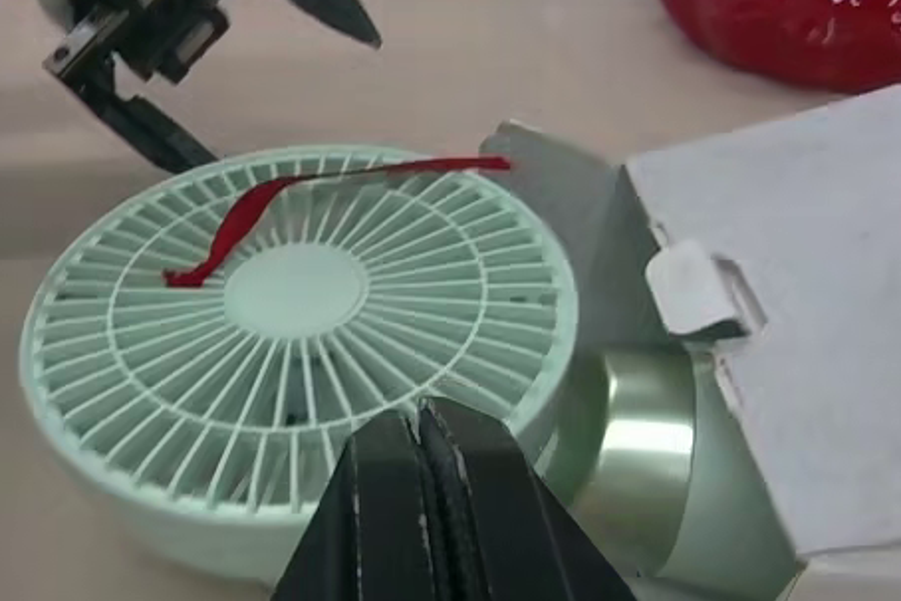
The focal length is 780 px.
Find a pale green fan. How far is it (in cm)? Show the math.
Pixel: (290, 306)
Endpoints: (60, 455), (545, 228)
Span in pixels = sqrt((545 - 60)^2 + (455 - 228)^2) = 535 px
Actual span: about 12.2 cm
Depth = focal length * actual span / span in pixels = 780 * 12.2 / 535 = 17.8 cm
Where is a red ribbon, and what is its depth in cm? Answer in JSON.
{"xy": [241, 221], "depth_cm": 21.3}
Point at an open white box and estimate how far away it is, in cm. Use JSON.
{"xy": [828, 336], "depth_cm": 14.8}
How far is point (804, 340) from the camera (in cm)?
14.8
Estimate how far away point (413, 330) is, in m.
0.17
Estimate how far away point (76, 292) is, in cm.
19.9
